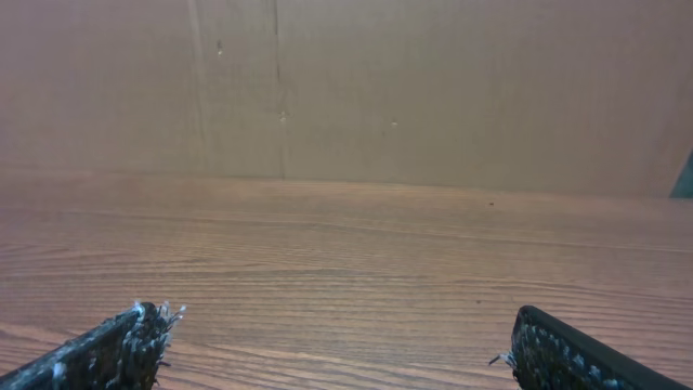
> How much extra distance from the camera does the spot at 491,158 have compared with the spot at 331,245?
Estimated 14.2 centimeters.
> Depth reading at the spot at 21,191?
I'd say 59.9 centimeters.
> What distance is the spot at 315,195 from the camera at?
About 58.8 centimeters from the camera.
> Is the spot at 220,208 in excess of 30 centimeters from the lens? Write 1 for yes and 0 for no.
1
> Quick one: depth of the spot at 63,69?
Roughly 61.5 centimeters.
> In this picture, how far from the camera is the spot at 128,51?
Roughly 59.0 centimeters.
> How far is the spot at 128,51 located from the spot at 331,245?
Straight line: 48.5 centimeters.
